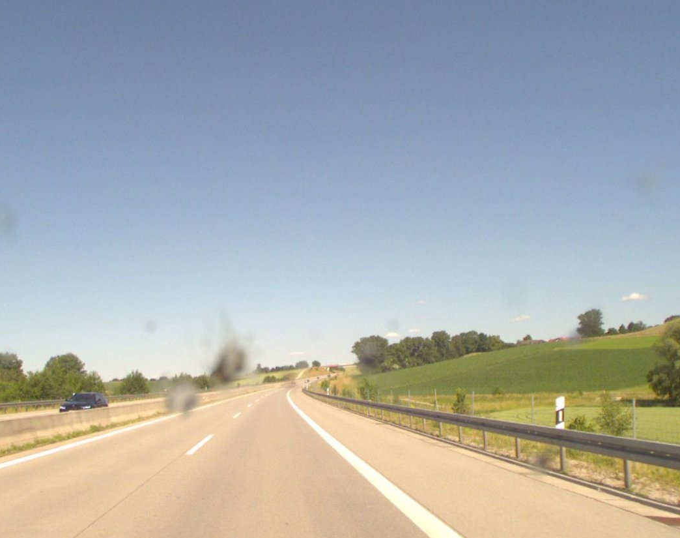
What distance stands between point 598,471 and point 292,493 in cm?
563

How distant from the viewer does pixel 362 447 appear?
51.3ft

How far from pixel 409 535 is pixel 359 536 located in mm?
505

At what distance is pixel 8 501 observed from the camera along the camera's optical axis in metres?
7.81

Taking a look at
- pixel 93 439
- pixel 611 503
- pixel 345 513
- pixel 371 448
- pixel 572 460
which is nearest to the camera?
pixel 345 513

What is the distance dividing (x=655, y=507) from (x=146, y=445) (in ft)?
39.4

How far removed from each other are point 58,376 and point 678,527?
69.9m

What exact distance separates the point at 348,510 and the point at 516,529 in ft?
6.41

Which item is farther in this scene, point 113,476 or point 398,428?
point 398,428

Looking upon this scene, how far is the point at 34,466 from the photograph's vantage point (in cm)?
1156

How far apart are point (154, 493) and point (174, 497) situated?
1.57ft

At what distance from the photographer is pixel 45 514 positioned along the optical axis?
700 centimetres

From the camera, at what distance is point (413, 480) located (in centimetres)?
995

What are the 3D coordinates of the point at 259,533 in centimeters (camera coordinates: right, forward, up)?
(-84, 617, -269)

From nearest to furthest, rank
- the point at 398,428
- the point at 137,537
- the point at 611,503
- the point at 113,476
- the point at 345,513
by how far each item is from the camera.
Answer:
the point at 137,537 < the point at 345,513 < the point at 611,503 < the point at 113,476 < the point at 398,428

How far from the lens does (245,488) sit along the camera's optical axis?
899 centimetres

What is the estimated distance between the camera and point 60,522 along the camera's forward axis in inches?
259

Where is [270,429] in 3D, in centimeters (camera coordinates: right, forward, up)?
(-256, 2208, -568)

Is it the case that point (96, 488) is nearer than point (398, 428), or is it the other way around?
point (96, 488)

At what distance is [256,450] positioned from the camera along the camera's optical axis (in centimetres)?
1481

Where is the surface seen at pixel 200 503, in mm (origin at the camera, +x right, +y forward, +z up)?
(-1830, 7776, -3010)

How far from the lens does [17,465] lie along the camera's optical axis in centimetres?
1165

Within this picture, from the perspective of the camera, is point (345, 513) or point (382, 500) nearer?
point (345, 513)
